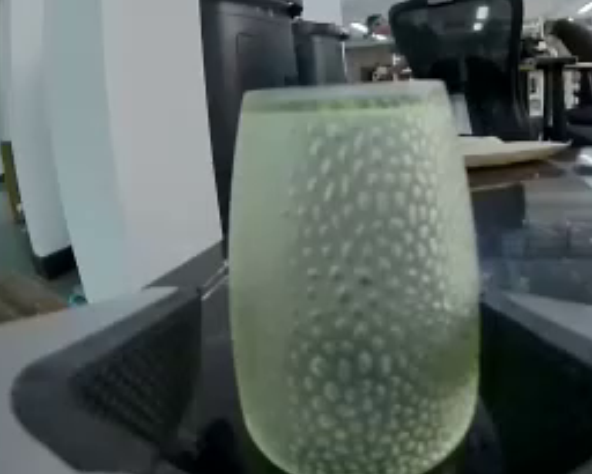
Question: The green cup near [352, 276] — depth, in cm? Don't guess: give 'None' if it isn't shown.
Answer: 7.6

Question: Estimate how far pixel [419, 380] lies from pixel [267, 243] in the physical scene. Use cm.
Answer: 4.8

